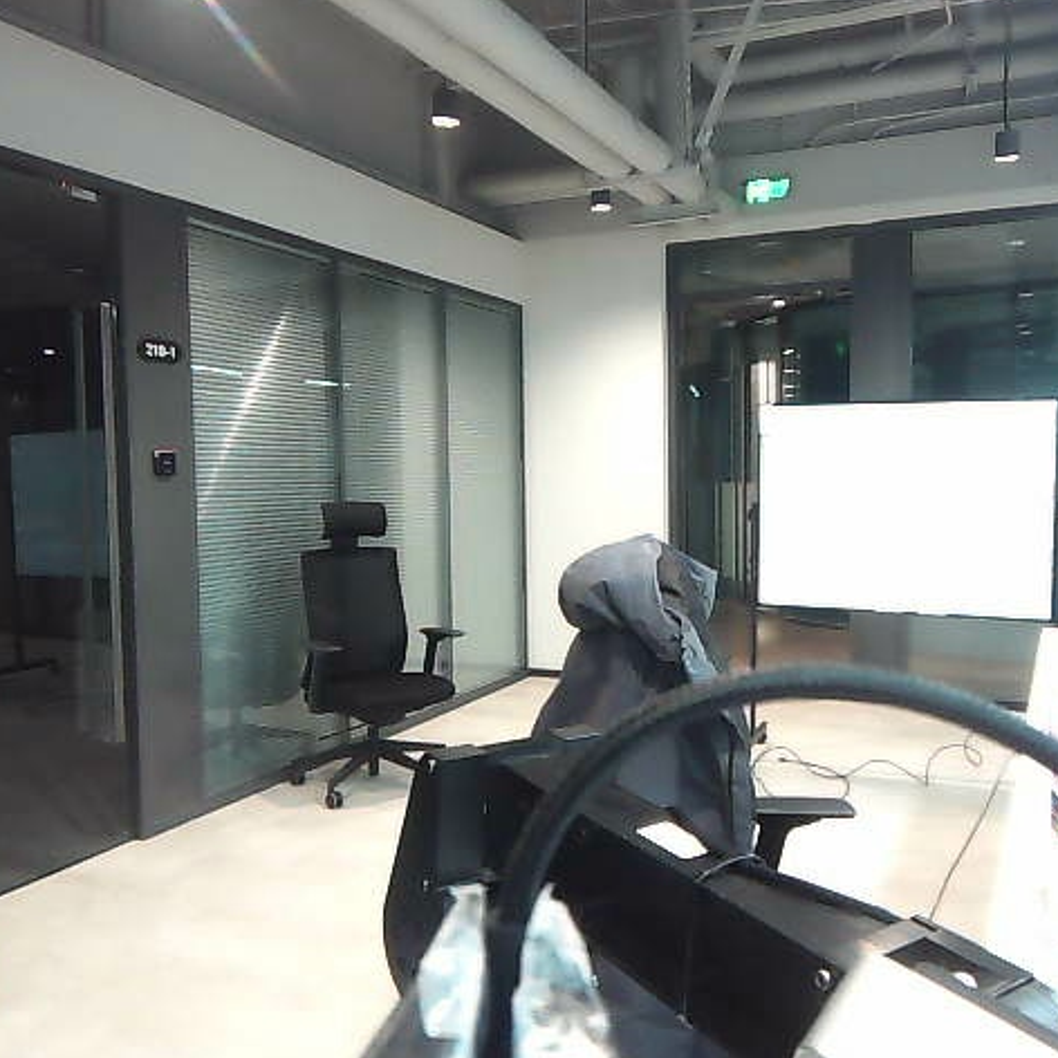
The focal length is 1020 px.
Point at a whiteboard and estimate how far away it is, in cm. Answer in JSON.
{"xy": [895, 505], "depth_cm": 291.5}
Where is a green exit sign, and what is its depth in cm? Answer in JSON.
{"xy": [767, 189], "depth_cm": 454.5}
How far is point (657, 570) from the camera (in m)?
1.512
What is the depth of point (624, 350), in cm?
486.1
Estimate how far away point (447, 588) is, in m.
4.476
